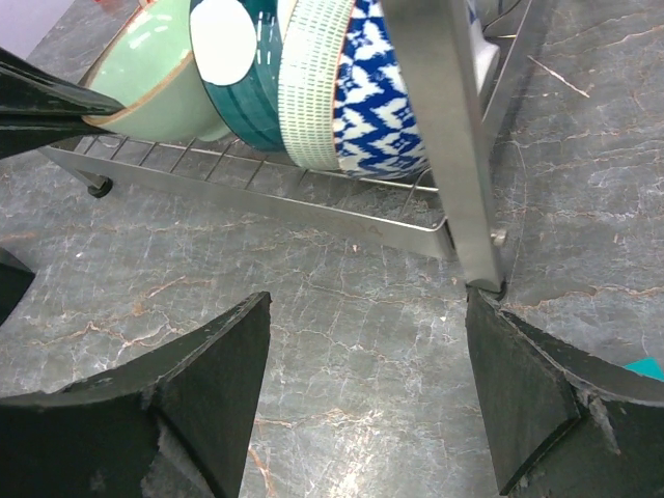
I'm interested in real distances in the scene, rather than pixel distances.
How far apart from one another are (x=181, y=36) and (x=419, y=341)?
253 millimetres

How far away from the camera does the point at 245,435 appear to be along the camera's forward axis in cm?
12.1

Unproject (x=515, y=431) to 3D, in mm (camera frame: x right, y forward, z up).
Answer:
(40, 95, -40)

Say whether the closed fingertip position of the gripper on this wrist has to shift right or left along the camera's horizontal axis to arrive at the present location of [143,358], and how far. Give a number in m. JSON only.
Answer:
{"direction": "left", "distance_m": 0.050}

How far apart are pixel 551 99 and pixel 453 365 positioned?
19.5 cm

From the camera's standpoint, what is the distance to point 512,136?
0.294 meters

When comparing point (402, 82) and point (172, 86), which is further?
point (172, 86)

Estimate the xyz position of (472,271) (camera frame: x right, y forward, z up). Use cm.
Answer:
(7.6, 23.5, -1.2)

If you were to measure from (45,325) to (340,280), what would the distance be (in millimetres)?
267

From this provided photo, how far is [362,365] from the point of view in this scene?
0.866 feet

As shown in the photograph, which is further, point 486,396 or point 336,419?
point 336,419

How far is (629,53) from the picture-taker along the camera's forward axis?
0.942 feet

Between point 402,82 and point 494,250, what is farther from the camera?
point 494,250

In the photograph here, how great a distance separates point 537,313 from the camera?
236mm

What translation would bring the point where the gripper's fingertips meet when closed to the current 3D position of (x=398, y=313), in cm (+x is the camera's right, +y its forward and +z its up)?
(2.9, 12.1, -2.2)

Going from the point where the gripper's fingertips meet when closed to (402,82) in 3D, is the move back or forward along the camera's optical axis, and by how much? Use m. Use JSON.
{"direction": "forward", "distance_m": 0.038}

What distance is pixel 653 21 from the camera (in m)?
0.291

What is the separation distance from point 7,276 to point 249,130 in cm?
30.1

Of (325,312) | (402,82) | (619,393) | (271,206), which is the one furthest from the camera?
(271,206)

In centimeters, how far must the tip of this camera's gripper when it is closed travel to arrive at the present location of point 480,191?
6.7

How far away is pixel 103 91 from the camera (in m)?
0.299

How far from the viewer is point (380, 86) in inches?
7.47

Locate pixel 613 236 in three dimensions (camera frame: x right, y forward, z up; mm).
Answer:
(158, 238, 7)

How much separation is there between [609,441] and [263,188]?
33.2 centimetres

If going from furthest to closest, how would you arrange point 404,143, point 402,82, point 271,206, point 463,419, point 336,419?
point 271,206
point 336,419
point 463,419
point 404,143
point 402,82

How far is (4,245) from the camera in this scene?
0.476 metres

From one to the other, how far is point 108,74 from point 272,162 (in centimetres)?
12.6
